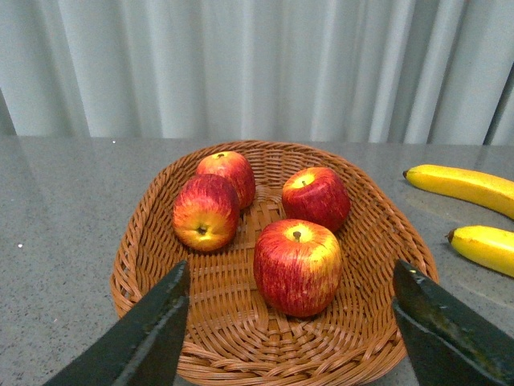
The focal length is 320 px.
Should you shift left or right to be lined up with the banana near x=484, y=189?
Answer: Right, I think.
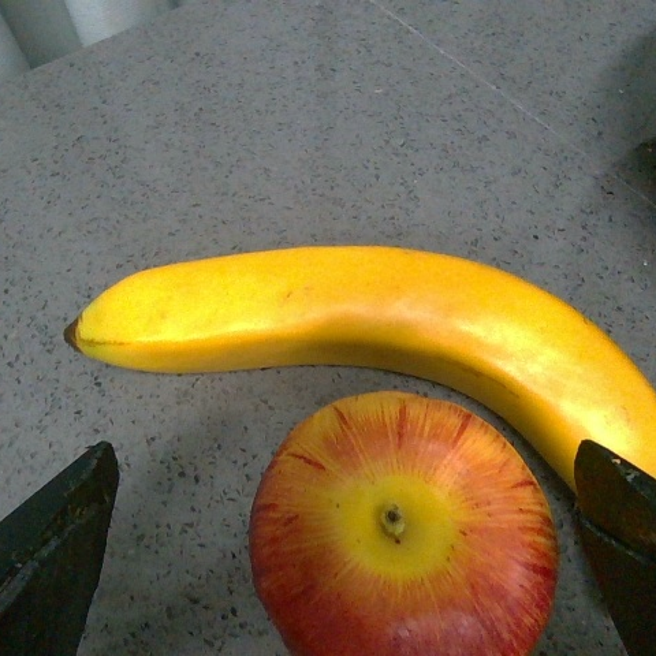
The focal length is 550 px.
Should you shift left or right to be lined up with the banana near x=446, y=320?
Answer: Right, I think.
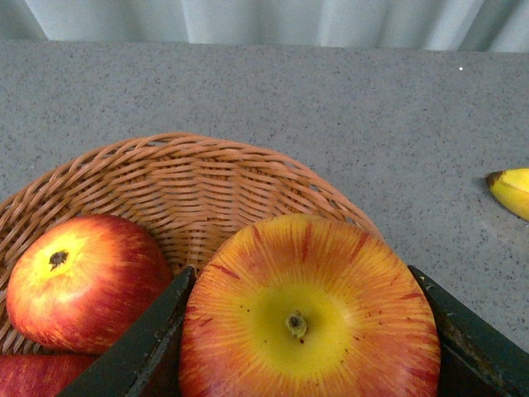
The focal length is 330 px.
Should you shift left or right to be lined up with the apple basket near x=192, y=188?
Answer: Left, I think.
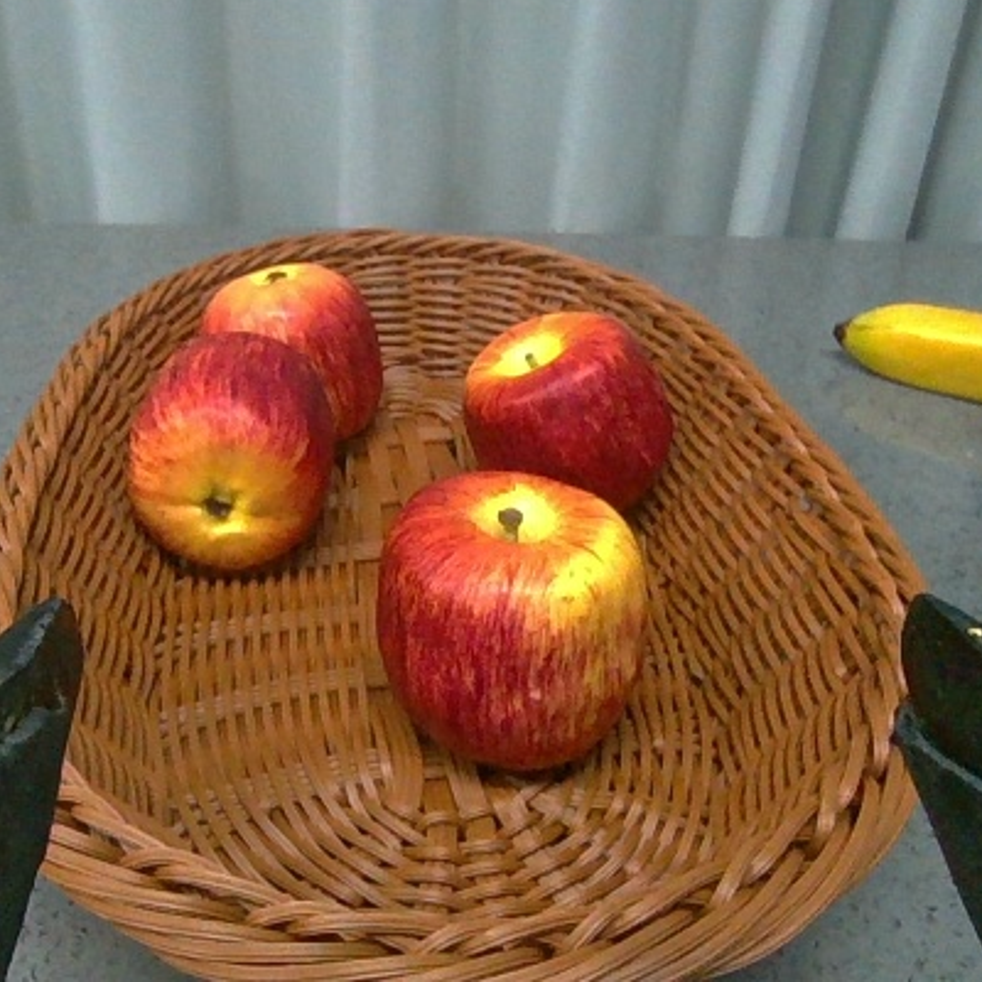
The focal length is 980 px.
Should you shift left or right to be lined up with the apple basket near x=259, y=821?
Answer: Left, I think.
